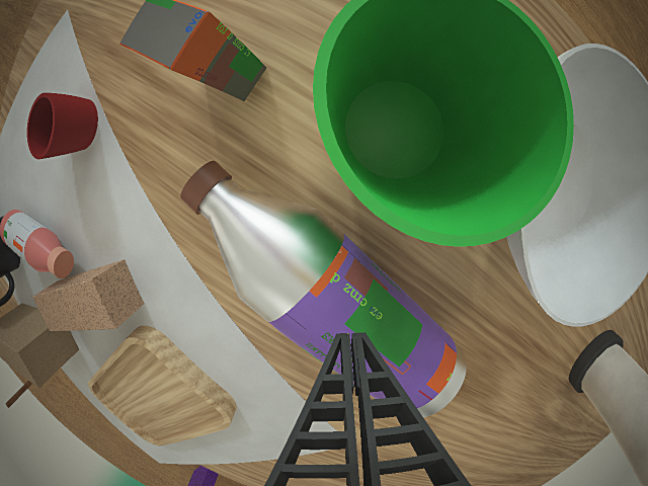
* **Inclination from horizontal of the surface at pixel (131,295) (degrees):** 90°
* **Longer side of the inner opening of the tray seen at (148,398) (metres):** 0.22 m
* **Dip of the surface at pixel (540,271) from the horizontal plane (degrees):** 59°
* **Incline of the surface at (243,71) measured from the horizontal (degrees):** 90°
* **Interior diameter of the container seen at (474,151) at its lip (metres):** 0.07 m
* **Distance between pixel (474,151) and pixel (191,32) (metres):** 0.14 m
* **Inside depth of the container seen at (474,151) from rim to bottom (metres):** 0.11 m
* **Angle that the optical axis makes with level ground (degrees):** 71°
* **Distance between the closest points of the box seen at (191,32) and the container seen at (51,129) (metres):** 0.11 m
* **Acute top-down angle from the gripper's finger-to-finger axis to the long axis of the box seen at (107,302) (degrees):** 13°
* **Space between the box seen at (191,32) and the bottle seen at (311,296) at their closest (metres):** 0.04 m
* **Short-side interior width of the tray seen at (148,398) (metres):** 0.13 m
